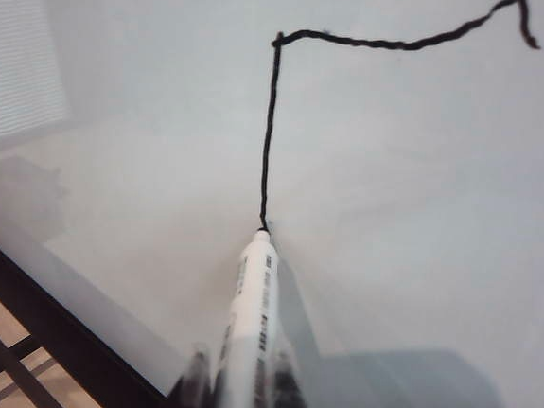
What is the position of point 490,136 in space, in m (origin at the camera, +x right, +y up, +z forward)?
(0.057, 0.017, 0.111)

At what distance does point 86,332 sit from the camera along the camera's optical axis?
1.380ft

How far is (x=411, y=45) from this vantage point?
115 millimetres

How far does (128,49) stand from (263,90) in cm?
8.2

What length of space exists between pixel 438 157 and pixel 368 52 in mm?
36

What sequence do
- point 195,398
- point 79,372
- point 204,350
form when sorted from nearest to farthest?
point 195,398, point 204,350, point 79,372

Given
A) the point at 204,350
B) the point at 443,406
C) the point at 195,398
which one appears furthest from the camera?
the point at 204,350

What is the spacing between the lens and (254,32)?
0.147 metres

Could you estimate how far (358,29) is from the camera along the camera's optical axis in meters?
0.123

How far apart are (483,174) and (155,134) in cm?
15.1

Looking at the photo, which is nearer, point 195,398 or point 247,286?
point 195,398

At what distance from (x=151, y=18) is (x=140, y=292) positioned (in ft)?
0.609

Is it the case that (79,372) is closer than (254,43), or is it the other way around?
(254,43)

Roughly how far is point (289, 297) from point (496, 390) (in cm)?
8.6

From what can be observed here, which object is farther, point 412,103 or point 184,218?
point 184,218

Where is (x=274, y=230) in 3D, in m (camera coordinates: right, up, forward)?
(0.001, -0.011, 0.181)

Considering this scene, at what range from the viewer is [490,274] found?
0.126 meters

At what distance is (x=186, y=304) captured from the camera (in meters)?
0.260

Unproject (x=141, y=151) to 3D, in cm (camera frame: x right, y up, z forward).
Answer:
(-6.8, 2.7, 22.6)

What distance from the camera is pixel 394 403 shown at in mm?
175

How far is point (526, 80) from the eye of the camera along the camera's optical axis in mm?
101

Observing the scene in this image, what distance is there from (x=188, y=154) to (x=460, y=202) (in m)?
0.122

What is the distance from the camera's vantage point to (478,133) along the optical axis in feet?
0.369
